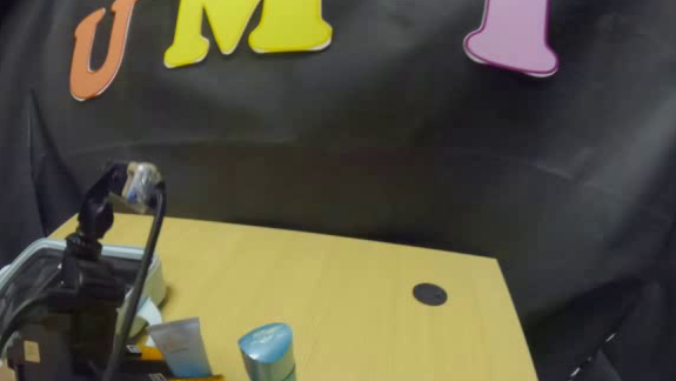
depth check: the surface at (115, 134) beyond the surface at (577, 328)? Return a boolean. true
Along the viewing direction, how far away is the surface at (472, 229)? 0.644 meters
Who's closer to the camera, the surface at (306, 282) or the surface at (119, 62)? the surface at (306, 282)
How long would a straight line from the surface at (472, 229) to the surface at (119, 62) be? 0.895 meters
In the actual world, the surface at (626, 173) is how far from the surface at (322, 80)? 0.588 meters
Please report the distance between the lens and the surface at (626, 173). 0.544 meters
